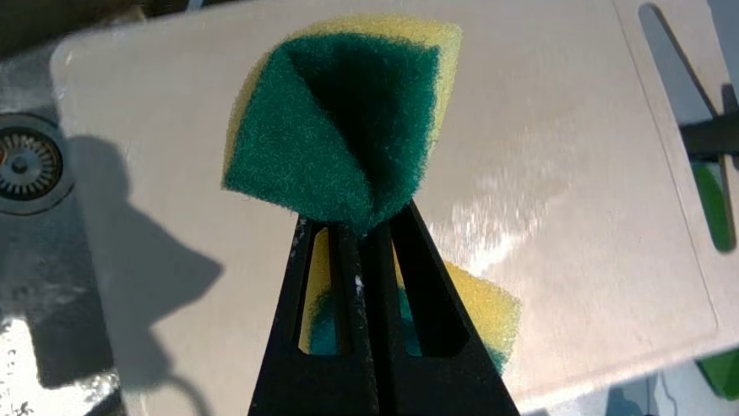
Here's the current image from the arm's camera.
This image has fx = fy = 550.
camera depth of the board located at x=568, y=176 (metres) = 0.33
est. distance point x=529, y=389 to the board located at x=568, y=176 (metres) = 0.12
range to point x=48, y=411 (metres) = 0.52
